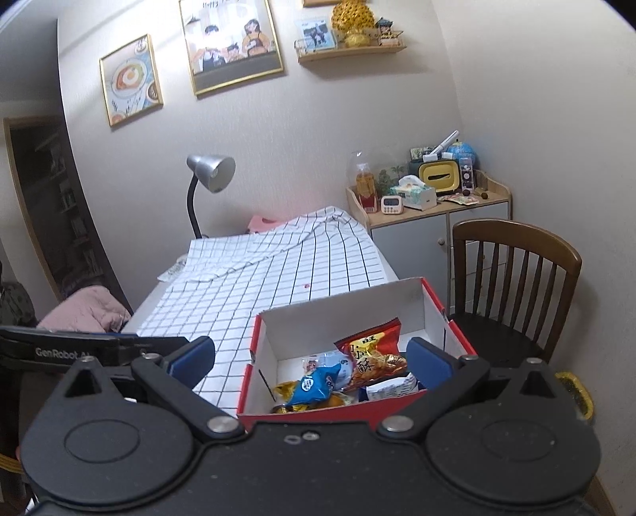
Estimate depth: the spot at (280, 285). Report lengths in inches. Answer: It's 30.9 inches away.
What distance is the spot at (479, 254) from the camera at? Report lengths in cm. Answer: 85.1 centimetres from the camera.
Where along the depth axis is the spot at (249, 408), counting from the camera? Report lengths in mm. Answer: I'd say 324 millimetres.
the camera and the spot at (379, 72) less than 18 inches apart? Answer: No.
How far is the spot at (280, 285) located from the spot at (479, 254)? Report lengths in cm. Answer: Best guess: 63.7 centimetres.
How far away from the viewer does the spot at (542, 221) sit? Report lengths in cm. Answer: 78.6 centimetres or so.
